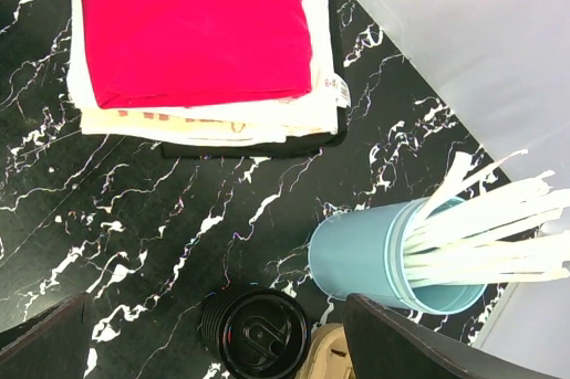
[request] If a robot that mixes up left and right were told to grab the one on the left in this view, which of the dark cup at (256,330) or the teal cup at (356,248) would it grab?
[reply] the teal cup
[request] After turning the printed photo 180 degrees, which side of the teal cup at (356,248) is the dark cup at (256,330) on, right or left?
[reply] right
